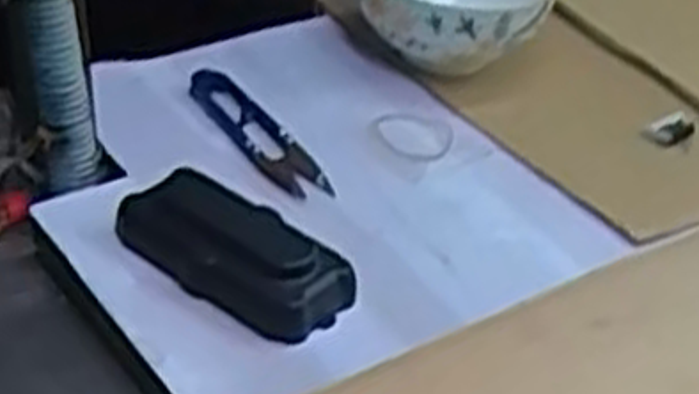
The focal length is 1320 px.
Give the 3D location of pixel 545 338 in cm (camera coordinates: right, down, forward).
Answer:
(6.4, 4.6, 42.7)

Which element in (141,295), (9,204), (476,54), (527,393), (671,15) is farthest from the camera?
(671,15)

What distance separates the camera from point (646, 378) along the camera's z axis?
0.416 meters

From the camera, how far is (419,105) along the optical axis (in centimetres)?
72.0

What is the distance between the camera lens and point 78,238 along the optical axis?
1.977 ft

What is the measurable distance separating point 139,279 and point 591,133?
0.263 m

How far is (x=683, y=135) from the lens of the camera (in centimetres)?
70.6

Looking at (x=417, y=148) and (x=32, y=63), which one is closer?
(x=32, y=63)

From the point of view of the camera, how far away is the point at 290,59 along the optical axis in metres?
0.760

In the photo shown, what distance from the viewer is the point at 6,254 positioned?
0.634m

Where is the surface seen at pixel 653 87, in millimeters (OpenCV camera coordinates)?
(170, -61, 726)

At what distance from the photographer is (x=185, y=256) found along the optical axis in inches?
22.65

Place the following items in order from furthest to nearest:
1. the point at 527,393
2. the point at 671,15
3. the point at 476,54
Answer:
the point at 671,15
the point at 476,54
the point at 527,393

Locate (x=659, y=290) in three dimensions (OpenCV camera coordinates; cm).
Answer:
(10.7, 3.2, 45.0)

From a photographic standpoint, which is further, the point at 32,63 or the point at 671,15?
the point at 671,15

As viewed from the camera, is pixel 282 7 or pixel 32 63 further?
pixel 282 7

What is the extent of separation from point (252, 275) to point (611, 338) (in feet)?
0.598

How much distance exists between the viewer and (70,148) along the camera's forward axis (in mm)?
635

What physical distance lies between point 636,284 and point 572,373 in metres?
0.053

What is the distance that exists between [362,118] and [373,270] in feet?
0.467

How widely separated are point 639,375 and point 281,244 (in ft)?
0.650

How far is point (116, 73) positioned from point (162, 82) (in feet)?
0.082

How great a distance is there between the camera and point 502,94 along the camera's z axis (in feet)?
2.389
